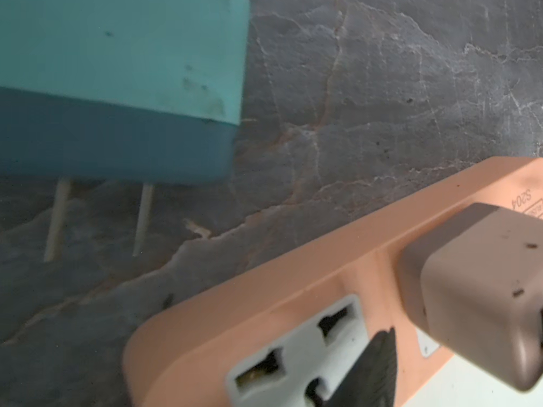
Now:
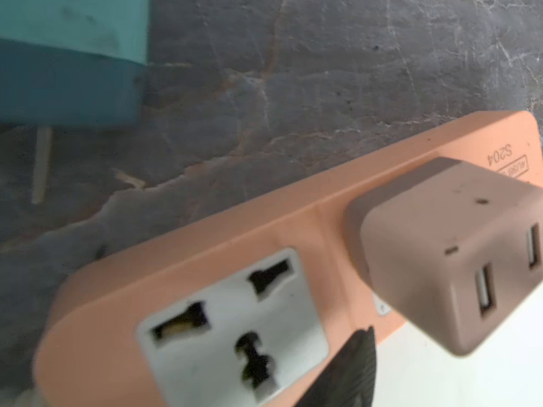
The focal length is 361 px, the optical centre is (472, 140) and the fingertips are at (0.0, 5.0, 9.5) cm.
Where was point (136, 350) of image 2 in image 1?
[224, 397]
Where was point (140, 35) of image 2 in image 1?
[238, 99]
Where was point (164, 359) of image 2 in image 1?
out of view
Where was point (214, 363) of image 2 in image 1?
out of view
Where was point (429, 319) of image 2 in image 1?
[494, 359]
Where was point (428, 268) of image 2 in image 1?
[496, 310]
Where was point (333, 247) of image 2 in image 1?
[388, 292]
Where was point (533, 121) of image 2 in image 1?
out of view
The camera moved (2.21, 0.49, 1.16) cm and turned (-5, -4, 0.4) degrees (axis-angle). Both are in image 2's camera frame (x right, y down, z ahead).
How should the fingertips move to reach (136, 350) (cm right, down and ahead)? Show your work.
Match in image 1: (224, 397)
Lens distortion: small
Without the rotation = (224, 397) rotated by (5, 4, -0.4) degrees = (273, 344)
Disparity in x = 273 - 136 = 137 px
Pixels from centre = 273 - 472 = -199 px
Depth = (focal length · move right - pixels from centre · move ahead) / disparity = (361 · 2.21 - (-199) · 1.16) / 137 = (797.81 - (-230.84)) / 137 = 1028.65 / 137 = 7.5 cm
Right of the camera ≈ -7.0 cm
Down from the camera ≈ 4.1 cm
Offset = (right, down, depth) - fingertips = (-7.0, 4.1, 7.5) - (0.0, 5.0, 9.5) = (-7.0, -0.9, -2.0) cm
Between the fingers? no
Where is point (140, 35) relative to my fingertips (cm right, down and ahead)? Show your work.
Match in image 1: (238, 99)
Lens distortion: small
Without the rotation = (238, 99) rotated by (5, 4, -0.4) degrees = (269, 71)
Disparity in x = 269 - 140 = 129 px
Pixels from centre = 269 - 472 = -203 px
Depth = (focal length · move right - pixels from centre · move ahead) / disparity = (361 · 2.21 - (-203) · 1.16) / 129 = (797.81 - (-235.48)) / 129 = 1033.29 / 129 = 8.0 cm
Right of the camera = (x - centre x) · depth / focal length = (140 - 472) · 8.0 / 361 = -7.4 cm
Down from the camera = (y - centre y) · depth / focal length = (35 - 140) · 8.0 / 361 = -2.3 cm
Offset = (right, down, depth) - fingertips = (-7.4, -2.3, 8.0) - (0.0, 5.0, 9.5) = (-7.4, -7.3, -1.5) cm
Between the fingers? no
